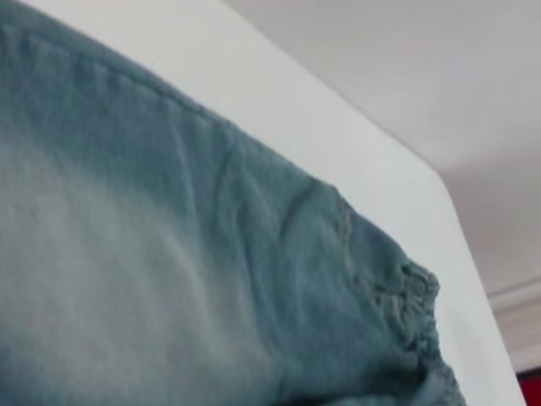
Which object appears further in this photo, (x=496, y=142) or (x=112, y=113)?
(x=496, y=142)

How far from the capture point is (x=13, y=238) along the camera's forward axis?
267mm

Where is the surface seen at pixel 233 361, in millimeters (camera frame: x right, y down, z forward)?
(-16, 67, 354)

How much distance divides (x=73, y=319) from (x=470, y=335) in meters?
0.535

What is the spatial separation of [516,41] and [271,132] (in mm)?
242

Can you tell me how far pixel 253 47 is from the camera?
22.01 inches

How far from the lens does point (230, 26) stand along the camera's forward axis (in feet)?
1.755

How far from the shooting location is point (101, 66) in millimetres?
345

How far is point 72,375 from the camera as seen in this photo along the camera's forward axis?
26.9 cm

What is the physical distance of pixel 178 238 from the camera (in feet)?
1.175

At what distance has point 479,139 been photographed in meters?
0.812

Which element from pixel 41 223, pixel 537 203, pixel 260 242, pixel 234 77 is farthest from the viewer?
pixel 537 203

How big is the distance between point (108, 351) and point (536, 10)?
1.493 feet

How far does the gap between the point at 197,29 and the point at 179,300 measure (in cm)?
20.2

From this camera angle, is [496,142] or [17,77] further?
[496,142]

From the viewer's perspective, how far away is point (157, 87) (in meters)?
0.380

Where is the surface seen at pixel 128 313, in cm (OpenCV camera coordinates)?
(-5.2, 4.1, 30.8)

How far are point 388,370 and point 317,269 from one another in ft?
0.245

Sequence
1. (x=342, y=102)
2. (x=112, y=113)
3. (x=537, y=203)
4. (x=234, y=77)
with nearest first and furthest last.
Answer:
(x=112, y=113) < (x=234, y=77) < (x=342, y=102) < (x=537, y=203)

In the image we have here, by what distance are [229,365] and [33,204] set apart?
0.114 metres

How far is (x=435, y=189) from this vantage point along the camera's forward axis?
0.856m

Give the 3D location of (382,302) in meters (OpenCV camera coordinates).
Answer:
(0.071, 0.064, 0.539)

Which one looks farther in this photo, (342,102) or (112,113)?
(342,102)
